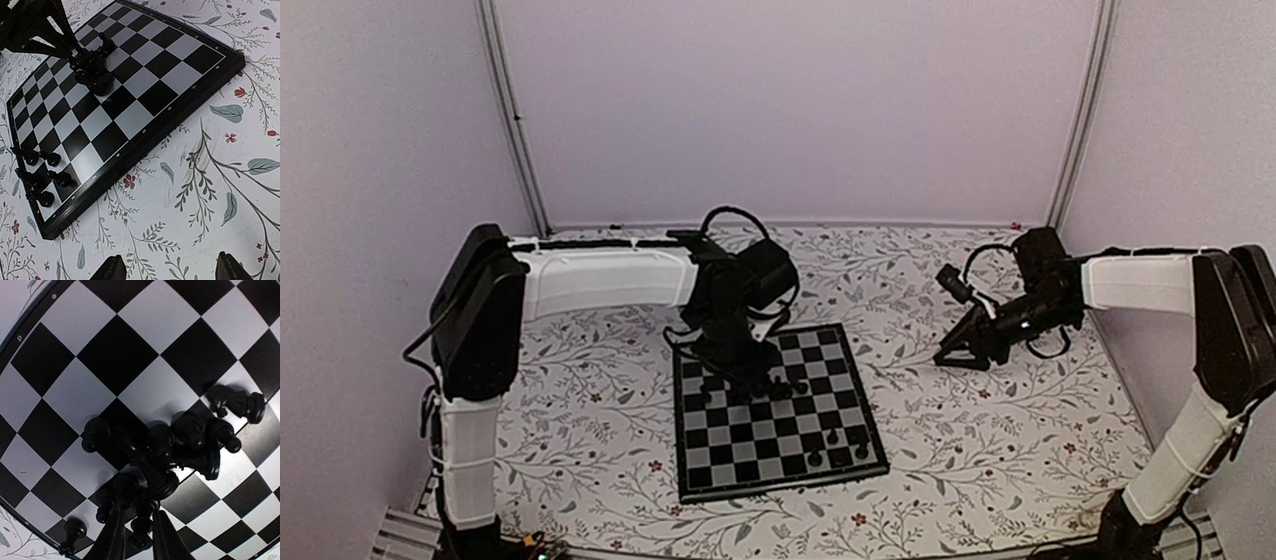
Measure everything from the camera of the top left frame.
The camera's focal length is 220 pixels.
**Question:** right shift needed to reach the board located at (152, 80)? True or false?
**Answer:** False.

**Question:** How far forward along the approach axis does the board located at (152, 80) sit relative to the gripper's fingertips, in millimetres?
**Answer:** 174 millimetres.

